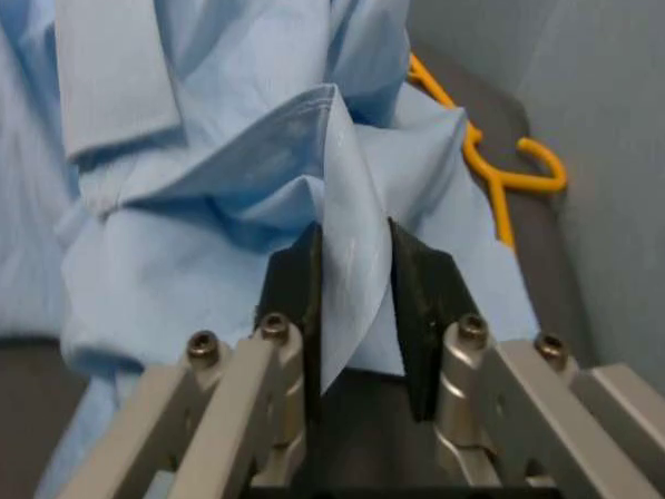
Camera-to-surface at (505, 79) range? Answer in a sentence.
The surface at (505, 79) lies at roughly 0.531 meters from the camera.

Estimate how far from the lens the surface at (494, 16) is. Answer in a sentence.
Looking through the camera, the surface at (494, 16) is about 0.506 meters away.

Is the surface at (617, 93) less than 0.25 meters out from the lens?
No

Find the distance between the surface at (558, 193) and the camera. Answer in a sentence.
The scene depth at the surface at (558, 193) is 0.384 meters.

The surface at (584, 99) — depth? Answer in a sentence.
The surface at (584, 99) sits 0.382 meters from the camera.

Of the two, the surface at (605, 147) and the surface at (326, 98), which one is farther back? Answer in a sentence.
When the surface at (605, 147) and the surface at (326, 98) are compared by camera distance, the farther is the surface at (605, 147).

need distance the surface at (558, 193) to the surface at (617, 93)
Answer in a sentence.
The surface at (558, 193) and the surface at (617, 93) sit about 0.083 meters from each other.

